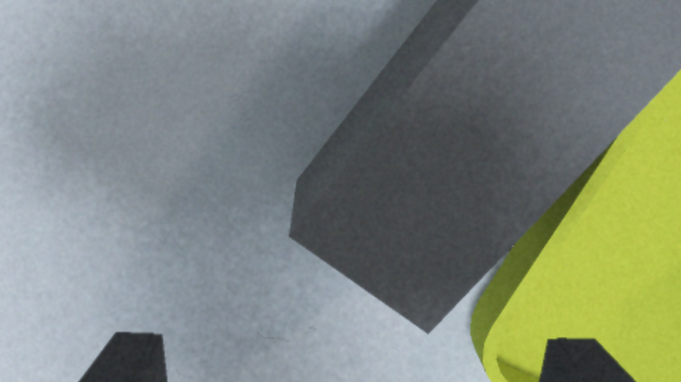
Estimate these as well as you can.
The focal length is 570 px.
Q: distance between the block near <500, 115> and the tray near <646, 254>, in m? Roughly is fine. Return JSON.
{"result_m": 0.11}
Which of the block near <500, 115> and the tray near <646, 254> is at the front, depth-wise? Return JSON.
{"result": "block"}
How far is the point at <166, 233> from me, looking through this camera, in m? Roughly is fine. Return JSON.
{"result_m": 0.21}
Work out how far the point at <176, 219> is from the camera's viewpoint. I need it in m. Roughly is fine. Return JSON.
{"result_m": 0.21}
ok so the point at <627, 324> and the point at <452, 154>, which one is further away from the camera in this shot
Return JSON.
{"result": "point at <627, 324>"}
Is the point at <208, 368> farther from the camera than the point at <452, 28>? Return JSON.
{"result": true}
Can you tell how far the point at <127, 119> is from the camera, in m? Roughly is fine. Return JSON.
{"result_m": 0.20}
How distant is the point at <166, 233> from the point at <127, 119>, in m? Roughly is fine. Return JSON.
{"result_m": 0.04}
